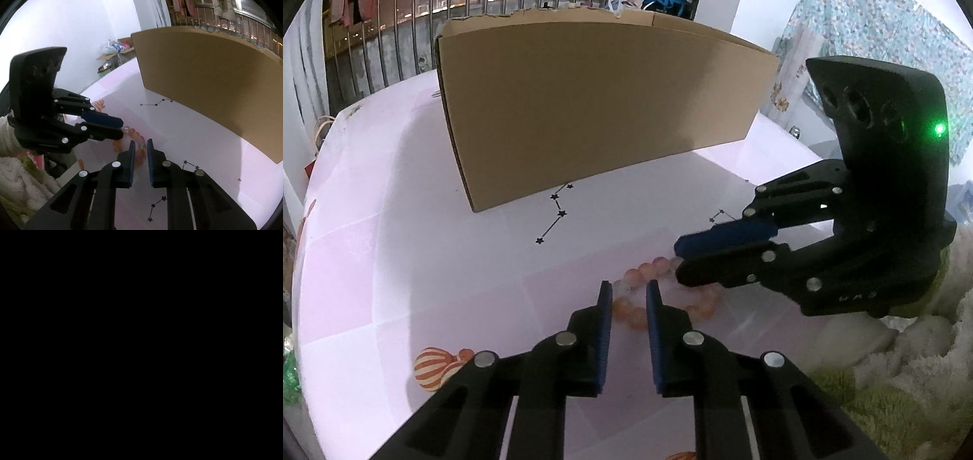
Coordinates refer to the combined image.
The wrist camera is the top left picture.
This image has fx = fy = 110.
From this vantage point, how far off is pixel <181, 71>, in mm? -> around 125 mm
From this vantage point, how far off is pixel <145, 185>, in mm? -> around 107 mm
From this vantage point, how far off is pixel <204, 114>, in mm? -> around 143 mm
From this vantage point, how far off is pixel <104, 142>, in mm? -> around 162 mm
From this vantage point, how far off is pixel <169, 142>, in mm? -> around 136 mm
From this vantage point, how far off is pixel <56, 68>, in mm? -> around 102 mm
